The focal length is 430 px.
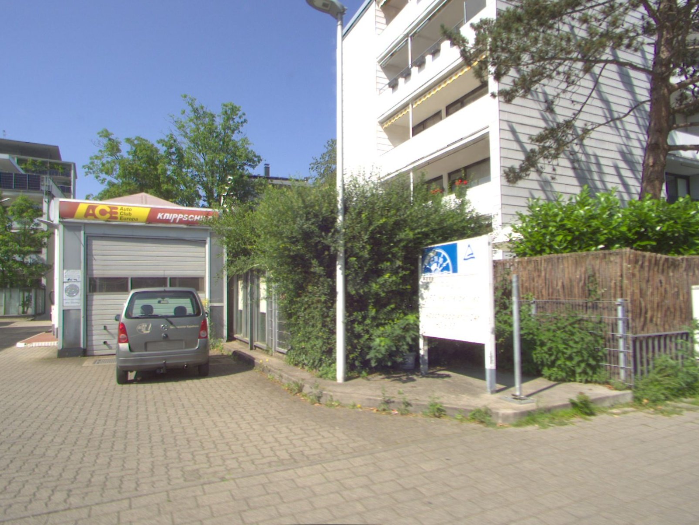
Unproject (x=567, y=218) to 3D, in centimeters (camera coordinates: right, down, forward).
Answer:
(357, -69, 726)

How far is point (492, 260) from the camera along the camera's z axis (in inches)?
215

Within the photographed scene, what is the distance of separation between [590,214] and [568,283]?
1084 millimetres

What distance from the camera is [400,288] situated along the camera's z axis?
680 cm

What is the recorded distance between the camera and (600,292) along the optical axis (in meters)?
6.10

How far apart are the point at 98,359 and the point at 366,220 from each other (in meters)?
7.98

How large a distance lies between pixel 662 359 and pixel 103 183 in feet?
126

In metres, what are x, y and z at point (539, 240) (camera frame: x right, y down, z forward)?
(3.10, -0.34, 7.21)

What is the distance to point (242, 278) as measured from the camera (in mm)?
12026

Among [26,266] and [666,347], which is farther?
[26,266]

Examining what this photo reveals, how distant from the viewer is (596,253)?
6.05 m

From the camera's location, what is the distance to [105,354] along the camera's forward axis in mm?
10774

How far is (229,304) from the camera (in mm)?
13553

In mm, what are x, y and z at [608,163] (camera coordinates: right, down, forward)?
(8634, -3181, 14875)

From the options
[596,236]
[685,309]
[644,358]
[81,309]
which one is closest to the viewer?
[644,358]

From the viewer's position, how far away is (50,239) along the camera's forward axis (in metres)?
32.4

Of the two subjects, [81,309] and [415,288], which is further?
[81,309]

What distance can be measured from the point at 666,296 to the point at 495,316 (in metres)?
2.53

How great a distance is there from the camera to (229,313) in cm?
1353

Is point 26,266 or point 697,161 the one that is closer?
point 697,161

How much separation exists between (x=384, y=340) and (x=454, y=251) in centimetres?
152

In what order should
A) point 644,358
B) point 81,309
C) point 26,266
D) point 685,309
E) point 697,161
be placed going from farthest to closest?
point 26,266
point 697,161
point 81,309
point 685,309
point 644,358

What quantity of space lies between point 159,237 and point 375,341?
7738 mm
